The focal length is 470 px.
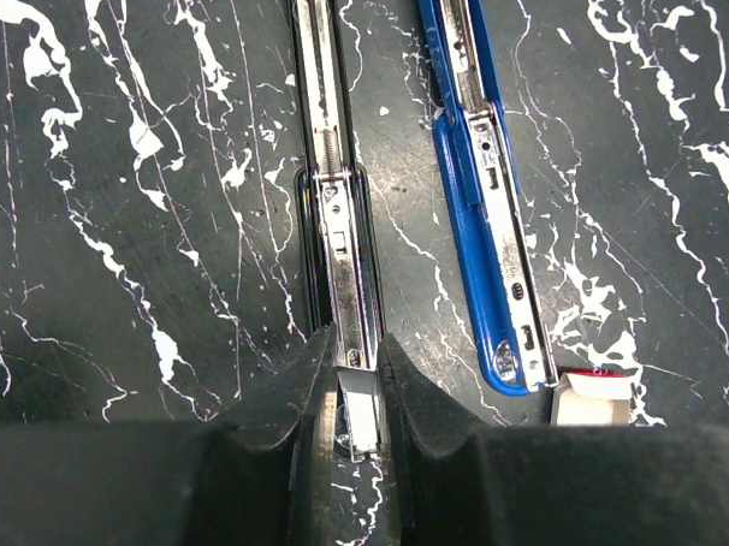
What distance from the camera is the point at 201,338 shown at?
0.808 feet

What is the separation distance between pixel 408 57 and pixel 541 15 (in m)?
0.073

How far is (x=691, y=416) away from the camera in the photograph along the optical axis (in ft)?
0.881

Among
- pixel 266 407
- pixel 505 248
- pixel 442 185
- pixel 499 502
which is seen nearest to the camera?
pixel 499 502

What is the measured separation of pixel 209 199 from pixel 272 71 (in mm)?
72

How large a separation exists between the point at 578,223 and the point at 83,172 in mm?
259

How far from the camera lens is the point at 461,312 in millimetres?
255

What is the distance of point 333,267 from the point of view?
0.714 feet

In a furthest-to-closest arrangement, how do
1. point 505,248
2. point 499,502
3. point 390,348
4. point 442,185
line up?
point 442,185 > point 505,248 > point 390,348 > point 499,502

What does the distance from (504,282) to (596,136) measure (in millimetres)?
99

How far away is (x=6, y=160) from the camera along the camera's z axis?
23.3 centimetres

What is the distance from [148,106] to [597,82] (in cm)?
23.2

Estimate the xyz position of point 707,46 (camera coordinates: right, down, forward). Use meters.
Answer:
(0.183, -0.121, 0.252)

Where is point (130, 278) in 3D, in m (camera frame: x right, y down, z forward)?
(-0.121, 0.003, 0.242)

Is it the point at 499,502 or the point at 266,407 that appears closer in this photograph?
the point at 499,502

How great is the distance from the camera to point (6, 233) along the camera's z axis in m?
0.236

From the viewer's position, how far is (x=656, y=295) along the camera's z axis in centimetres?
26.1

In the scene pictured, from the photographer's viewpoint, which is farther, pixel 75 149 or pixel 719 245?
pixel 719 245

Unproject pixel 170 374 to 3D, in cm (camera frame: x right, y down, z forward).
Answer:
(-10.3, 5.4, 24.7)

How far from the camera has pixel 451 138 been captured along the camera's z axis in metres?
0.241

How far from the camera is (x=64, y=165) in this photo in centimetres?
23.5

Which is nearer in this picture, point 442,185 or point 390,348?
point 390,348

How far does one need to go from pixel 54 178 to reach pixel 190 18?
0.344 feet
